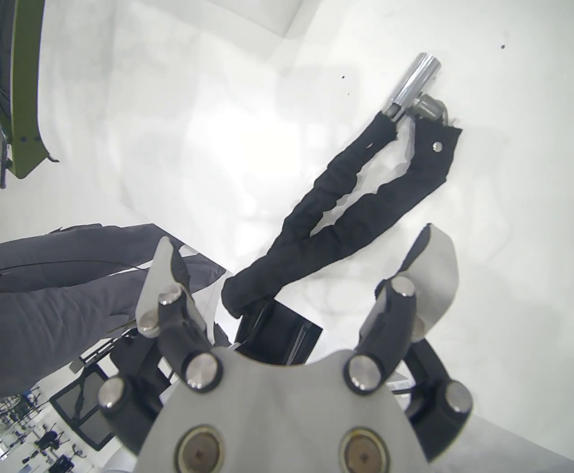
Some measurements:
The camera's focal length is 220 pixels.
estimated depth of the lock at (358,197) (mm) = 188
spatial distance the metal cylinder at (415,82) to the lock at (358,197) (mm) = 90
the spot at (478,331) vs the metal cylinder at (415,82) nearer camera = metal cylinder at (415,82)
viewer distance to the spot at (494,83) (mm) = 137
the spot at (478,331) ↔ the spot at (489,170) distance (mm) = 142
